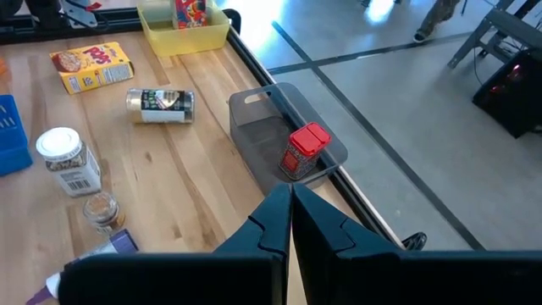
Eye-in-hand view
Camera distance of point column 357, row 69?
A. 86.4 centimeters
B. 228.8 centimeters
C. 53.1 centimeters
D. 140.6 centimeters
B.
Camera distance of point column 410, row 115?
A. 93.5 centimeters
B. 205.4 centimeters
B.
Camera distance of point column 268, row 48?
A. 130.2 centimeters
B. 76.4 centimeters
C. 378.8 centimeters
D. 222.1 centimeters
D.
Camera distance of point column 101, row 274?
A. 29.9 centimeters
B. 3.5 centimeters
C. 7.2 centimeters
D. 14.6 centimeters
B.
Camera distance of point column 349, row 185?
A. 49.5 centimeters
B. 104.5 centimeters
A.
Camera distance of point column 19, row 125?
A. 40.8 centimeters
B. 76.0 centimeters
A.
